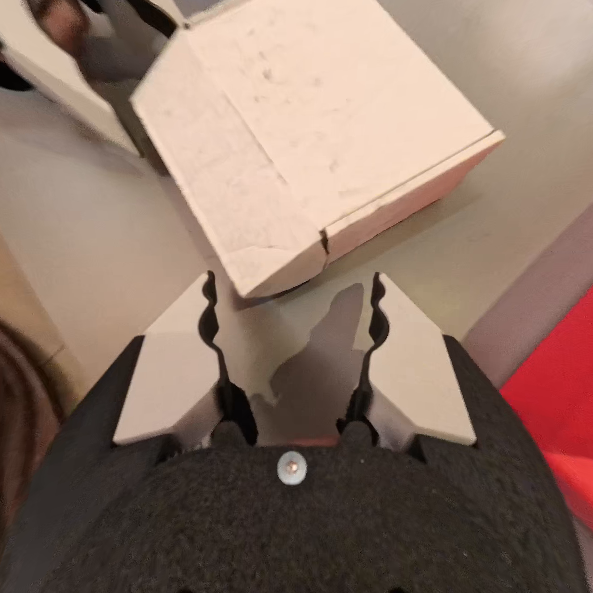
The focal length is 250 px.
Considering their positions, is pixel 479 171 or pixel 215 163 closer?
pixel 215 163

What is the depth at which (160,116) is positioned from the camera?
0.144 meters

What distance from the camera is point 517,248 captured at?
0.169m

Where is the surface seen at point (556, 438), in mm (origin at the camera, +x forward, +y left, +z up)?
(97, -101, -55)

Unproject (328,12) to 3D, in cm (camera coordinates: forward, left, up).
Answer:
(13.7, -1.8, 15.6)

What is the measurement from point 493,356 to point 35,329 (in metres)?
0.350

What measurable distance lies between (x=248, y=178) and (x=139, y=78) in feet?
0.564

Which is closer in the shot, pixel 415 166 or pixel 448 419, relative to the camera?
pixel 448 419

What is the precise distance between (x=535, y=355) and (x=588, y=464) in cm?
6.7

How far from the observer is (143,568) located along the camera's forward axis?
0.125ft

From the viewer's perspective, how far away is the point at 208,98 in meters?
0.135

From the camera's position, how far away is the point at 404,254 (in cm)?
17.0

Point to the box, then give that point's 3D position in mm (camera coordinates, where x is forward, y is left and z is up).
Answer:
(304, 128), at (126, -4, 85)

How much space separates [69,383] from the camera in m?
0.200

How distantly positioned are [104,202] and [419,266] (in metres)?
0.228

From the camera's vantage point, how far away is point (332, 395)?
153 mm

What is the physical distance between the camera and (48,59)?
131 mm

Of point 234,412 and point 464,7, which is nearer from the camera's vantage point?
point 234,412
